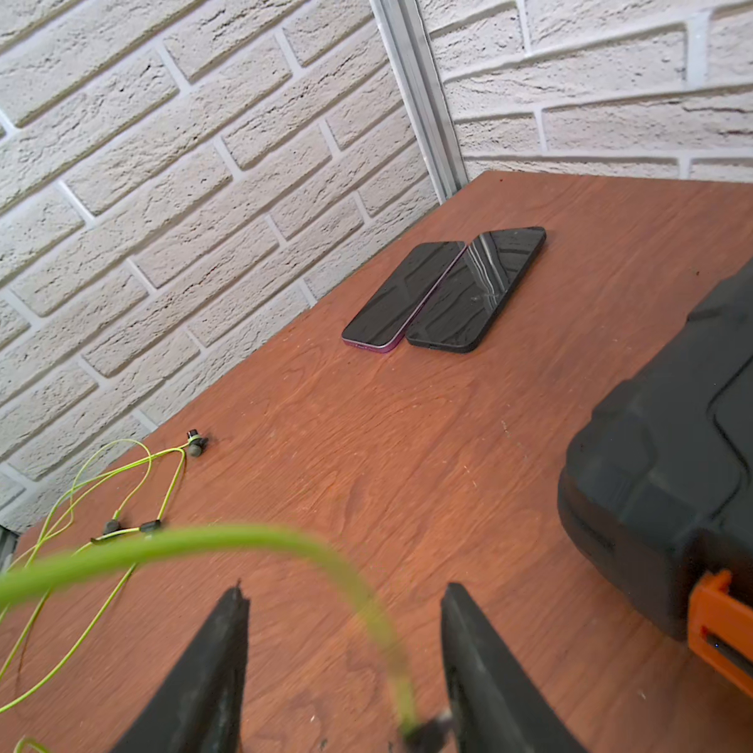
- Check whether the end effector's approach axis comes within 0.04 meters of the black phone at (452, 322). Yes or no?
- no
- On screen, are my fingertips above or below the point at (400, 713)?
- Above.
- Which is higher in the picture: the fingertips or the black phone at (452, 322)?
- The black phone at (452, 322).
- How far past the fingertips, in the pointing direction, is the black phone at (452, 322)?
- Roughly 26 centimeters.
